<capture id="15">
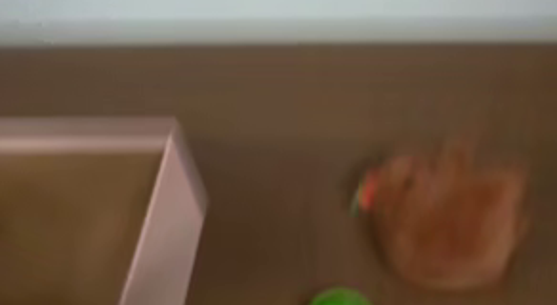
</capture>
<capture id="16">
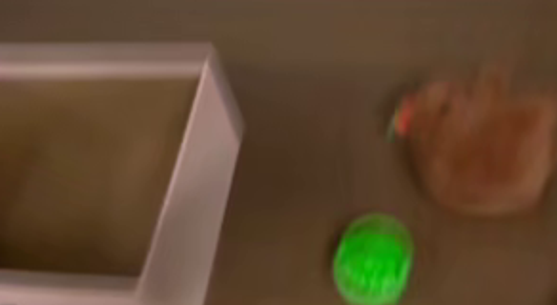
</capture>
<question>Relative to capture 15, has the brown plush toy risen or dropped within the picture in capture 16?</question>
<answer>risen</answer>
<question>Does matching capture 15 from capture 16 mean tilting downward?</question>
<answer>no</answer>
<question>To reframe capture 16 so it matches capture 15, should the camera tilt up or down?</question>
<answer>up</answer>
